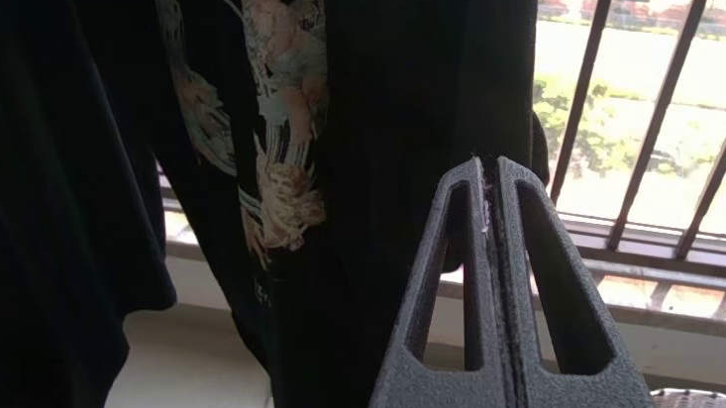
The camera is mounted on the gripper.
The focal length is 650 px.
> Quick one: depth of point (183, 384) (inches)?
51.5
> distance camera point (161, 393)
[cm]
129.5
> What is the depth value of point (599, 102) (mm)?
988
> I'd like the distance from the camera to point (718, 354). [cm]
112.9
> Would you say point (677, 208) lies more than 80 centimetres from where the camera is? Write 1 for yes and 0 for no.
1
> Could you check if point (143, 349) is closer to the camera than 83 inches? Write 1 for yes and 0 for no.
1
